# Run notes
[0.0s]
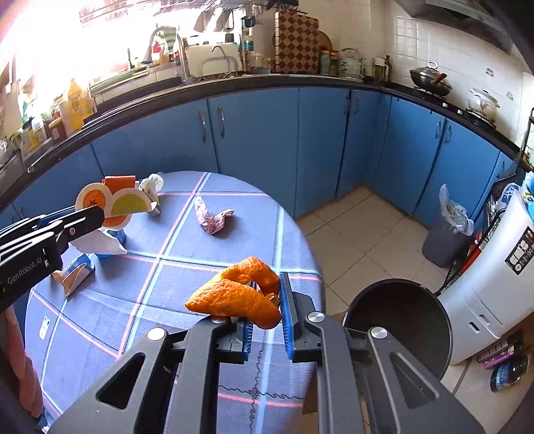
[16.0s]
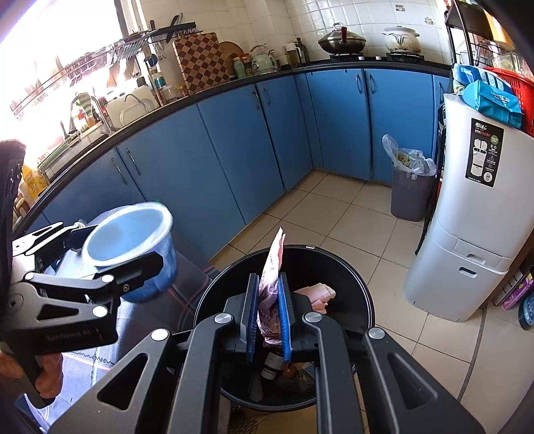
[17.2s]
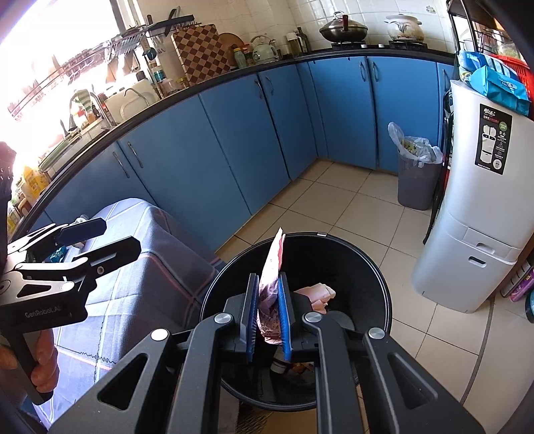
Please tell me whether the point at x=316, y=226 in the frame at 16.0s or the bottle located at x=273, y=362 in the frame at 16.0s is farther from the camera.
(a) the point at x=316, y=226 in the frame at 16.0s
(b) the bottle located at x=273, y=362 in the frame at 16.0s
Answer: a
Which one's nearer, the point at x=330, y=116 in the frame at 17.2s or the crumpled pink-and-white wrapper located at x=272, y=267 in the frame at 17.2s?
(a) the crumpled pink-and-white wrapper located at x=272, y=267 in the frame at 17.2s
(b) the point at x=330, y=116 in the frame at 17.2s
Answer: a
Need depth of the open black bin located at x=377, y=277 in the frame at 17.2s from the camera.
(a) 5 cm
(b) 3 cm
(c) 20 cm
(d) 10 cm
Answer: c
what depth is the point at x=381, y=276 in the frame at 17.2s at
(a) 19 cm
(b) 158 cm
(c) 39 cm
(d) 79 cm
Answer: a
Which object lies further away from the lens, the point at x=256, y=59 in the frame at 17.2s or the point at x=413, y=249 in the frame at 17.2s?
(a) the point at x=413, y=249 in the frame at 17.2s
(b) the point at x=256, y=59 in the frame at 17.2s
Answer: b
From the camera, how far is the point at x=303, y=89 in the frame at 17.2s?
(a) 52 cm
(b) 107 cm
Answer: b
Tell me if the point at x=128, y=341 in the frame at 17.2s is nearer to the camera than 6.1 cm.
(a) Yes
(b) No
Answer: b
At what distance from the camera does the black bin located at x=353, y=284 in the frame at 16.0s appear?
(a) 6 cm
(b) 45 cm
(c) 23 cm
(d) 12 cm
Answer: c
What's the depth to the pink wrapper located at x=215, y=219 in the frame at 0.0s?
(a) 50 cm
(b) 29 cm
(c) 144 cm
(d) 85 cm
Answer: b
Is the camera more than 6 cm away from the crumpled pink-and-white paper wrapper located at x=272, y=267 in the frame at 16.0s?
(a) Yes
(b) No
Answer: a
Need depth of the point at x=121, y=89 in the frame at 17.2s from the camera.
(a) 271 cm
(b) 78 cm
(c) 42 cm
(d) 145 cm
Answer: b
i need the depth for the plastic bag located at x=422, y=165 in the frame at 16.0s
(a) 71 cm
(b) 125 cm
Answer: a
